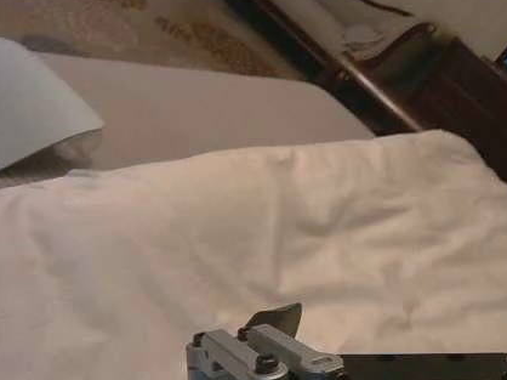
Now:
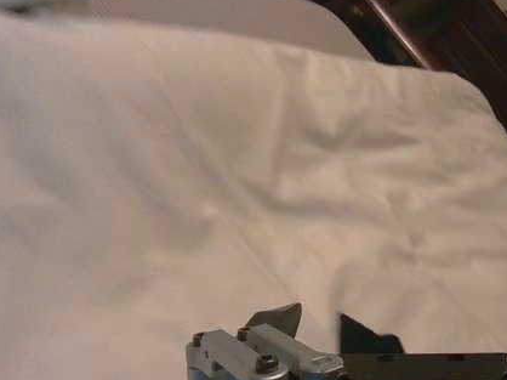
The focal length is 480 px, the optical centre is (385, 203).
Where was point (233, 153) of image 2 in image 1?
[238, 262]
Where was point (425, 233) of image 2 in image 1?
[419, 298]
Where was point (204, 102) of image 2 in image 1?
[210, 224]
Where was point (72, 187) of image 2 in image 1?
[113, 322]
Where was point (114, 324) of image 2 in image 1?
out of view
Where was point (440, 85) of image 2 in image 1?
[425, 146]
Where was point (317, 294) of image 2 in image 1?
hidden
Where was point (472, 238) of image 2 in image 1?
[466, 294]
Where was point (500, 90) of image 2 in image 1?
[489, 131]
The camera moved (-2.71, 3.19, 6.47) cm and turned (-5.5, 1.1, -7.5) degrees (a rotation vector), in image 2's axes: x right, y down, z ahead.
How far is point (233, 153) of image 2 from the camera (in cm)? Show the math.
Match in image 1: (238, 262)
Lens distortion: small
Corrected for the turn = (238, 262) rotated by (5.5, -1.1, 7.5) degrees = (225, 196)
Parallax in y = 196 - 153 = 43 px
Pixels from centre = 196 - 203 = -7 px
Depth = (focal length · move down - pixels from centre · move ahead) / parallax = (480 · 3.19 - (-7) · 6.47) / 43 = (1531.2 - (-45.29)) / 43 = 1576.49 / 43 = 36.7 cm
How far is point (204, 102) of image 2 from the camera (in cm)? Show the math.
Match in image 1: (210, 224)
Lens distortion: small
Corrected for the turn = (210, 224) rotated by (5.5, -1.1, 7.5) degrees = (201, 154)
Parallax in y = 154 - 102 = 52 px
Pixels from centre = 154 - 203 = -49 px
Depth = (focal length · move down - pixels from centre · move ahead) / parallax = (480 · 3.19 - (-49) · 6.47) / 52 = (1531.2 - (-317.03)) / 52 = 1848.23 / 52 = 35.5 cm
